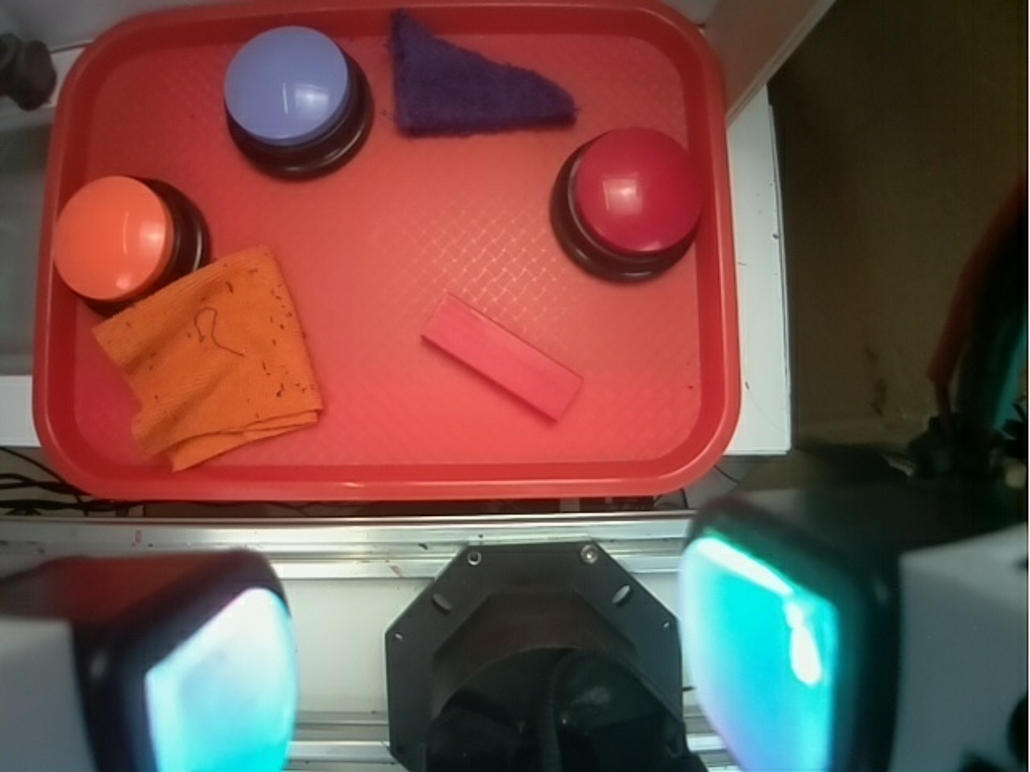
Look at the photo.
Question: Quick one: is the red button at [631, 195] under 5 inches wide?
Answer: Yes

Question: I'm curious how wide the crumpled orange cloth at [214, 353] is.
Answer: That'd be about 3.8 inches.

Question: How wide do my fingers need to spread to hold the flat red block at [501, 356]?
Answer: Roughly 1.1 inches.

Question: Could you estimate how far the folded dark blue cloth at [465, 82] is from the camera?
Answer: Somewhere near 11.5 inches.

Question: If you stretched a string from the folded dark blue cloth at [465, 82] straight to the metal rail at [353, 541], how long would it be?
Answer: ~10.2 inches

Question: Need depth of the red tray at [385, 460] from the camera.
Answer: Looks like 11.7 inches.

